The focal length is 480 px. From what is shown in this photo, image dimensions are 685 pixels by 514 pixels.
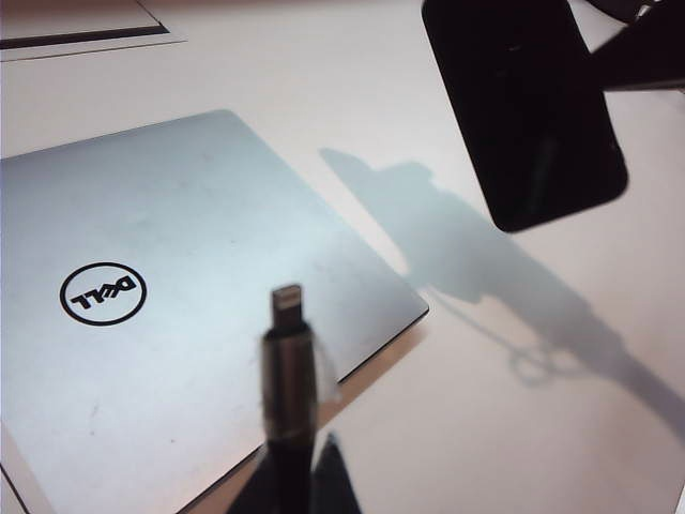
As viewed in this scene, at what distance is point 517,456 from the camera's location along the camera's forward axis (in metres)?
0.294

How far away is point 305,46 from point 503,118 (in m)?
0.327

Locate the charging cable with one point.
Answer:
(288, 374)

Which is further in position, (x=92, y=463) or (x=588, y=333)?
(x=588, y=333)

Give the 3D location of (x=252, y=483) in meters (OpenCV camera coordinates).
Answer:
(-0.017, 0.038, 0.081)

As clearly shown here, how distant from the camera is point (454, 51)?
30.1 cm

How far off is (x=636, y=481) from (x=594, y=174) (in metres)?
0.199

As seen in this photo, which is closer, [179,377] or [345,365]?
[179,377]

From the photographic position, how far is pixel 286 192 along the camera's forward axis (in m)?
0.354

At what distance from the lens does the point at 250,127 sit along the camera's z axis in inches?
16.48

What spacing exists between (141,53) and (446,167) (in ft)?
0.982

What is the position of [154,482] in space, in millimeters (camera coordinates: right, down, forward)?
(-84, 95, 208)

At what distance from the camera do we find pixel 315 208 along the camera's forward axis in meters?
0.353

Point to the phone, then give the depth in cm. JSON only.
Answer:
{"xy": [526, 106], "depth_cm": 28.6}

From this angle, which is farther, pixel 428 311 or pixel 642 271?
pixel 642 271

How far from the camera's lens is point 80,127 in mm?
354

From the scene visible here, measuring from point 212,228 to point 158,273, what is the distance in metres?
0.048

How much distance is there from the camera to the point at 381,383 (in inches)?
11.63

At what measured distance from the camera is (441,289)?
14.35 inches
